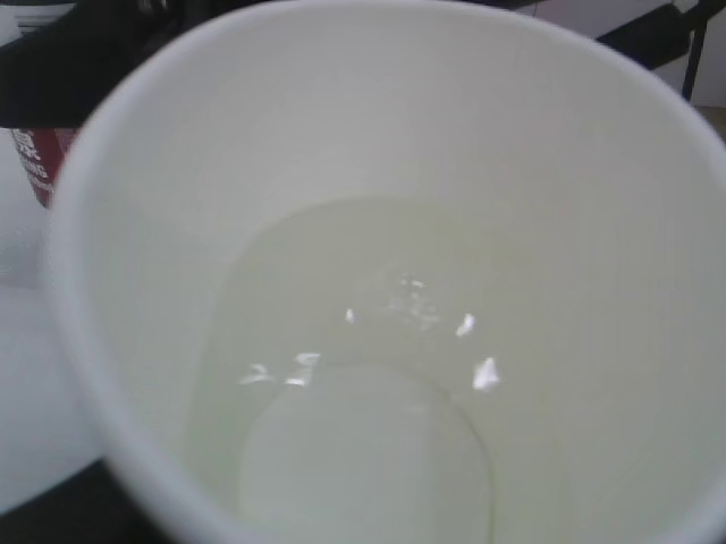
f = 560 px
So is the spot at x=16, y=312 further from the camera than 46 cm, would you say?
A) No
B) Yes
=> A
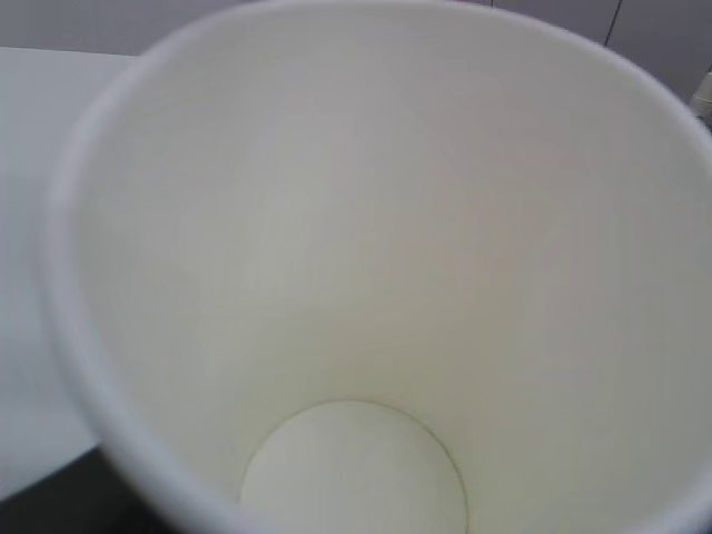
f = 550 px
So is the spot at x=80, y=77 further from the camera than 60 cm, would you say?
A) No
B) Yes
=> A
